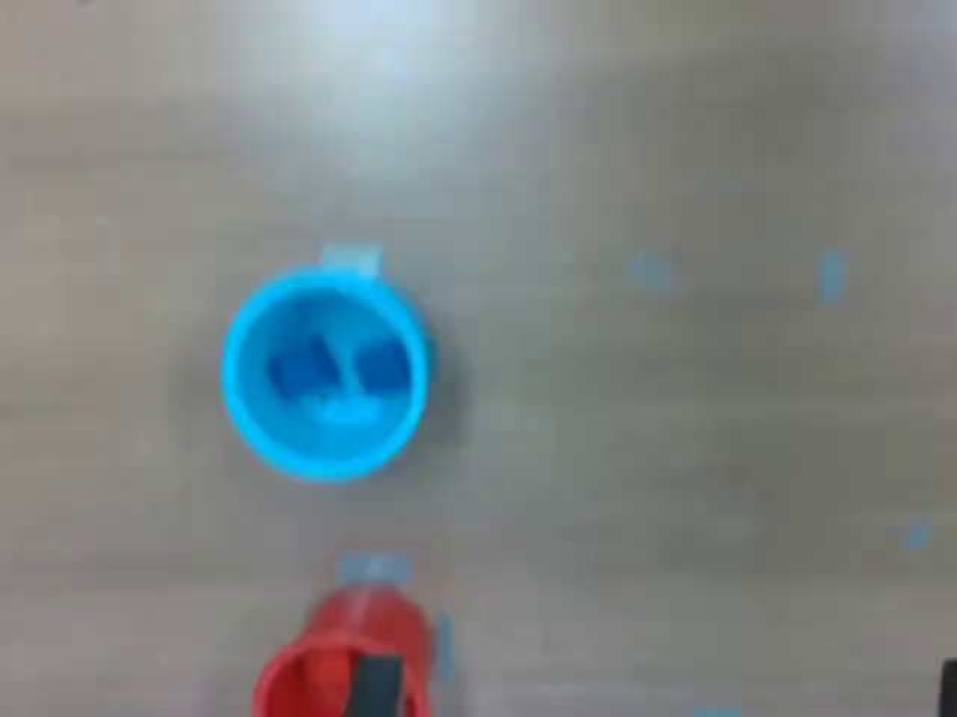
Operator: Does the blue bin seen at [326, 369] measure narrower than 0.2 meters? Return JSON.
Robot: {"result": true}
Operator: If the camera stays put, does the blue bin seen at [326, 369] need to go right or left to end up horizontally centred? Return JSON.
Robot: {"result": "right"}
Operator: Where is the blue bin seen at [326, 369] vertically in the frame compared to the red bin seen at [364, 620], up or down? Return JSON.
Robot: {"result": "up"}
